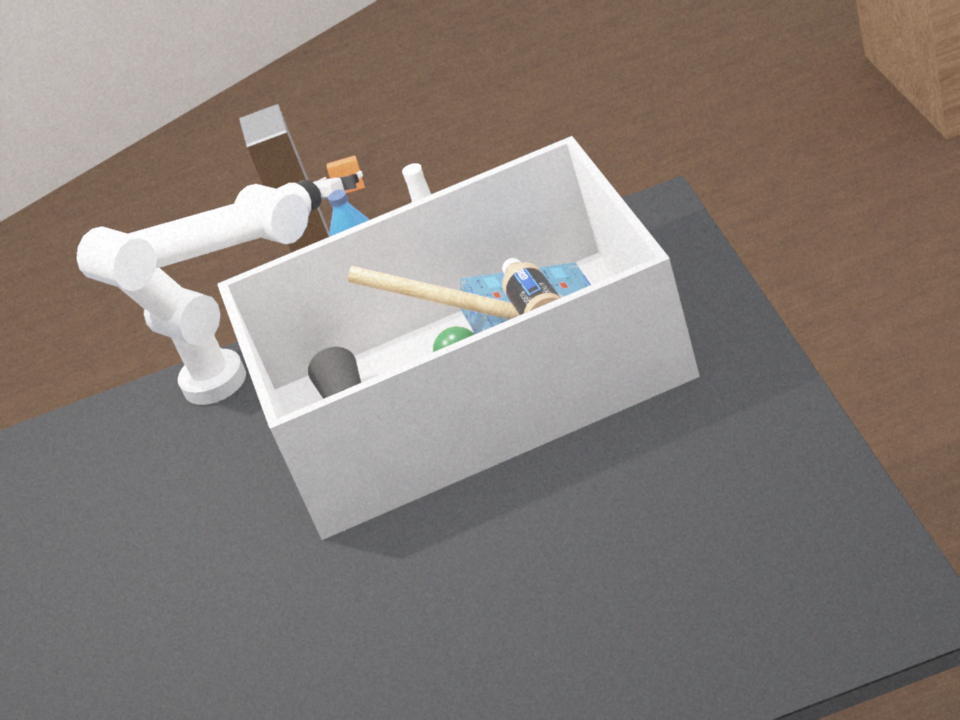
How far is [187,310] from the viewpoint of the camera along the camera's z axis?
274.2 centimetres

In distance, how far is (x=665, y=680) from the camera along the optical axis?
214.3cm

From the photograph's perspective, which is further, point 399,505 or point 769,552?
point 399,505

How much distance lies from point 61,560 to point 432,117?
2.89m

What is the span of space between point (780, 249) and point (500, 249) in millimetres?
1668

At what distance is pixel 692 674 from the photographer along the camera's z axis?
213.9cm

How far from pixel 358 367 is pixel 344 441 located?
1.272 ft

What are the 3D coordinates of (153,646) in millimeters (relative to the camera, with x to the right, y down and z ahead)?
(-456, 400, 2440)

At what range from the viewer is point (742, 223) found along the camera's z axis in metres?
4.44

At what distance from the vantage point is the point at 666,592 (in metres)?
2.25

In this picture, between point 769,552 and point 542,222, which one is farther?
point 542,222

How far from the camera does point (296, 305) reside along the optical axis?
2.75m

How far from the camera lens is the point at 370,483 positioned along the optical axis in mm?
2486

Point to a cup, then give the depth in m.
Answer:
(333, 371), 2.692 m

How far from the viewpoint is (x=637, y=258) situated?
2580mm

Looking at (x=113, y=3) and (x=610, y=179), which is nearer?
(x=610, y=179)

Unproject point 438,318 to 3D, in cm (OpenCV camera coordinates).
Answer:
(-6.8, -6.8, 284.5)

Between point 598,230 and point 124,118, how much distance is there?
3208 millimetres
